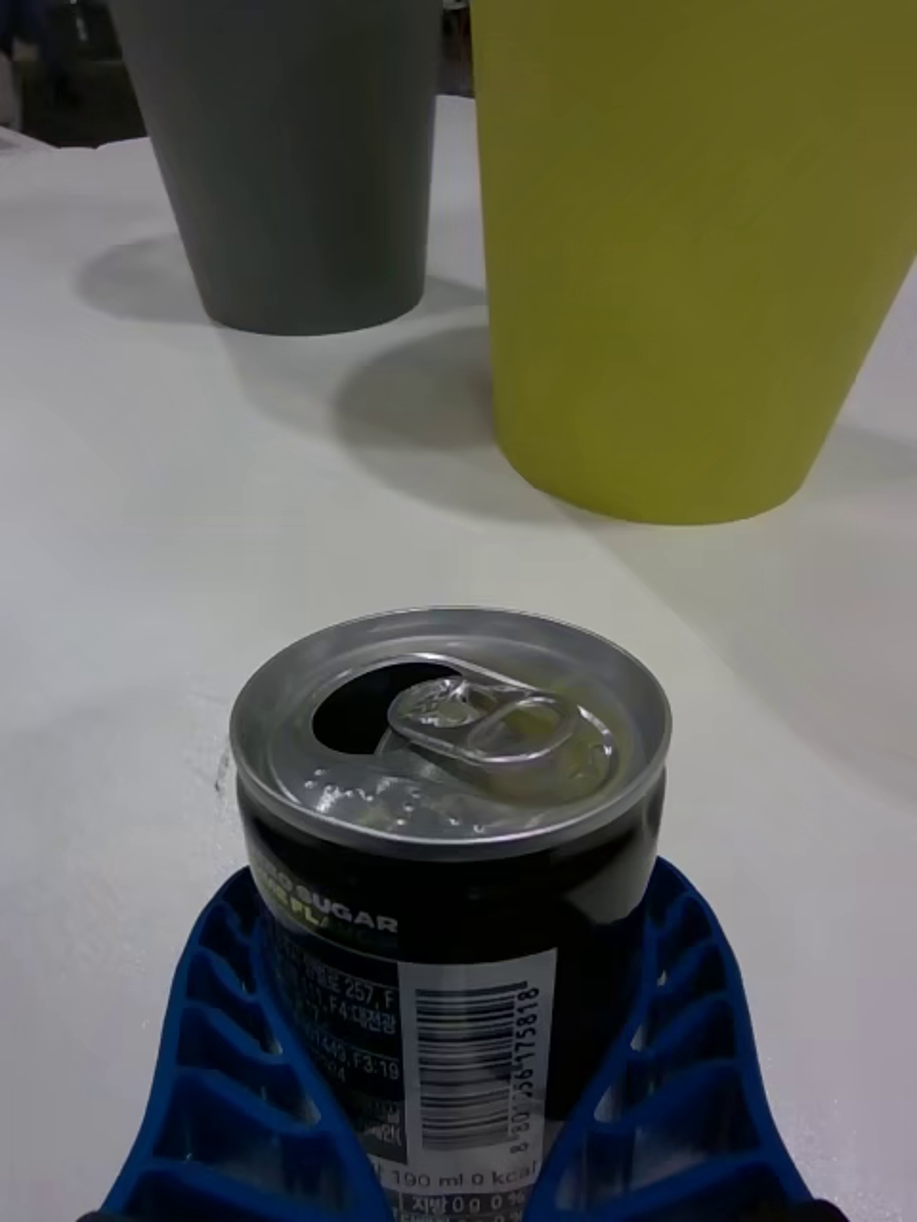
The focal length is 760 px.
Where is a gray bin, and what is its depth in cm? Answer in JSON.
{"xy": [287, 153], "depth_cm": 39.9}
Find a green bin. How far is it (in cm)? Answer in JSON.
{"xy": [688, 247], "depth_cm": 24.1}
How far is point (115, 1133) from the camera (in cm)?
15.7
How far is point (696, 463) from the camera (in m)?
0.300
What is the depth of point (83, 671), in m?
0.256
